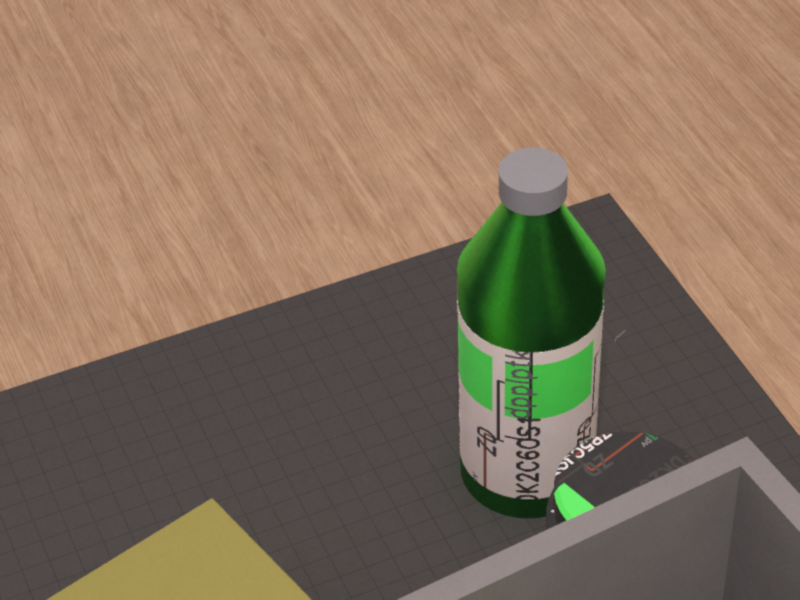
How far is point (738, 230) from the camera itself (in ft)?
8.11

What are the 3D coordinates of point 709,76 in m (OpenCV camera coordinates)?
(0.410, -0.296, 2.685)

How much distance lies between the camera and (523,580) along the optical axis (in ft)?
2.30

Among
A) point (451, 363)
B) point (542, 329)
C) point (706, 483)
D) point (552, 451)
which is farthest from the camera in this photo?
point (451, 363)

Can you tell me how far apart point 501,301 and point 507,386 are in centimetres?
5.0

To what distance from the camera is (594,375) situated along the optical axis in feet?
3.11

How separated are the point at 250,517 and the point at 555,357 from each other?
185 mm

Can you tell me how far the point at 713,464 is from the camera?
72.6cm

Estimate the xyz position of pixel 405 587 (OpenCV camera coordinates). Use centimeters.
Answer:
(0.3, 13.7, 96.5)

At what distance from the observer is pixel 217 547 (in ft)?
2.97

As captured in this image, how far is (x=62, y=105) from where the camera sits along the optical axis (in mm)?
2684

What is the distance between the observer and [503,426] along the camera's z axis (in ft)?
3.11

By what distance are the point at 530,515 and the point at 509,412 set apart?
0.244 feet

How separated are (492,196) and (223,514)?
1.64 metres

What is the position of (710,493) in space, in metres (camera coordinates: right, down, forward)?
(0.111, 0.069, 0.727)

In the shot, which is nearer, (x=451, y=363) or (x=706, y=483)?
(x=706, y=483)

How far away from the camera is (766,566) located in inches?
29.00

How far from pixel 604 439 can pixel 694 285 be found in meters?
1.54

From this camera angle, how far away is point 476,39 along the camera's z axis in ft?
9.05

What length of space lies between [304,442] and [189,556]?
0.470 ft

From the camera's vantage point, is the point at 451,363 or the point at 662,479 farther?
the point at 451,363

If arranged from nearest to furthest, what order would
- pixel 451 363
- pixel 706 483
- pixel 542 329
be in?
pixel 706 483, pixel 542 329, pixel 451 363
